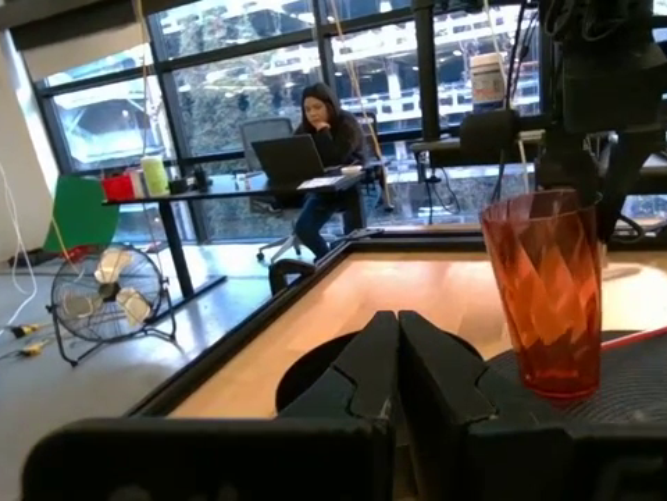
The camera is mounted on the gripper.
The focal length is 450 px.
- From the camera's point of view, is the point at (355, 92) or the tumbler at (546, 295) farther away? Format: JSON
- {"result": "point at (355, 92)"}
- In terms of depth, which comes first from the camera: the point at (4, 457) or the point at (457, 439)? Format: JSON
- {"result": "point at (457, 439)"}
- Quick one: depth of the point at (132, 173), in metres? Format: JSON
- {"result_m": 2.48}
- Give the depth of the point at (339, 48) relative to the camera. I need it in metres. Format: JSON
- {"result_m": 3.28}
- Which one is more distant from the lens: the point at (52, 114) or the point at (178, 308)? Format: JSON
- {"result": "point at (52, 114)"}
- How far off is the tumbler at (546, 295) from the point at (355, 92), in metres? Format: JSON
- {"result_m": 3.23}
- Find the distance between the point at (457, 439) and the point at (52, 114). I need it in metres. Format: JSON
- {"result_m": 5.08}
- How far would I have to move to get from the point at (178, 308) to the point at (339, 48) in a straight line, in metres? Format: JSON
- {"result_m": 2.14}
